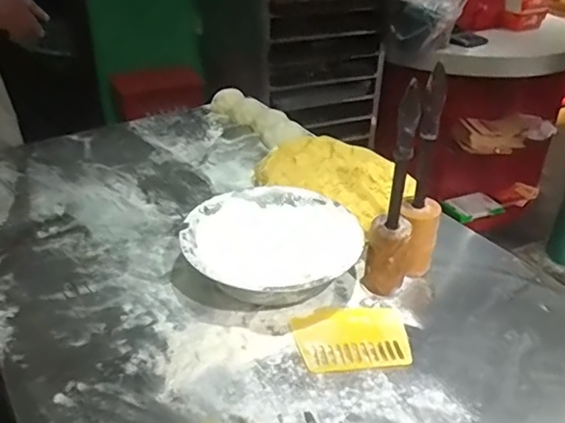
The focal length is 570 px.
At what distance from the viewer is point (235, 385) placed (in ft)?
2.366

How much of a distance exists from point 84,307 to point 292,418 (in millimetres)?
367

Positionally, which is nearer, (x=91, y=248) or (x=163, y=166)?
(x=91, y=248)

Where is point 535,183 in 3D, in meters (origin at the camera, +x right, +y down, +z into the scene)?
(1.157, -0.126, 2.581)

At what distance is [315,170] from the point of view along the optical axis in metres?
1.116

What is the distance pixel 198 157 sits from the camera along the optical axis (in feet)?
4.110

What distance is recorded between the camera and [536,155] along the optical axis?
2.414m

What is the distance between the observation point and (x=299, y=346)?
78.0cm

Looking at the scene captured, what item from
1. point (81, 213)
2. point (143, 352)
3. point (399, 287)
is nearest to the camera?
point (143, 352)

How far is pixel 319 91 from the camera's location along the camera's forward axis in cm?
209.2

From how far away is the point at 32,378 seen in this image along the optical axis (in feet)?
2.420

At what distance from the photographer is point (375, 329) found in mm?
806

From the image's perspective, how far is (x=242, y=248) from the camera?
96.4cm

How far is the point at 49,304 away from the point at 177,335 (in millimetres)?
218

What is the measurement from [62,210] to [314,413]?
0.669 metres

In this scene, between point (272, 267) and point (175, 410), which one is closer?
point (175, 410)

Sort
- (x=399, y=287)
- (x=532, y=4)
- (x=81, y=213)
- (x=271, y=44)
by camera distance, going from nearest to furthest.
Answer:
(x=399, y=287), (x=81, y=213), (x=271, y=44), (x=532, y=4)

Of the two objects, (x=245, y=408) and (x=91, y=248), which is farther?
(x=91, y=248)

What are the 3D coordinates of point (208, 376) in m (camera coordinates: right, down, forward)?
(-0.097, 0.215, 0.738)

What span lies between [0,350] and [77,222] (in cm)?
31.5

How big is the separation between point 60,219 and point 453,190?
1757mm

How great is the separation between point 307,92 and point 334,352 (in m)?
1.452

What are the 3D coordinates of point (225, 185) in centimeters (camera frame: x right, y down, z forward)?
(-11.9, -5.5, 117.6)
